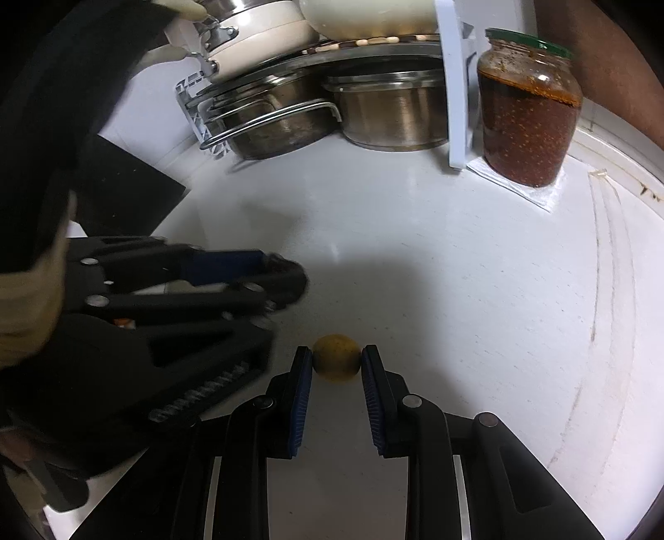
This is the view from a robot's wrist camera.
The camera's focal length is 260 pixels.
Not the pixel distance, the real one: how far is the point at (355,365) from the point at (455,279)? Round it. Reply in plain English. It's about 3 inches.
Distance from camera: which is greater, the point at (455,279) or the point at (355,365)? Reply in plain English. Farther: the point at (455,279)
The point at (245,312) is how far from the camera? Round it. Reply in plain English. Roughly 3 inches from the viewpoint.
